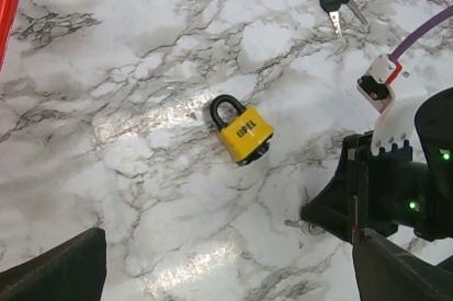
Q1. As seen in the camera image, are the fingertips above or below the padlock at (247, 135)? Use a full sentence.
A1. In the camera image, the fingertips are below the padlock at (247, 135).

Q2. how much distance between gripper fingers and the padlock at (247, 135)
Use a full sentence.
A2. Distance from the claw tips to the padlock at (247, 135) is estimated at 27.8 cm.

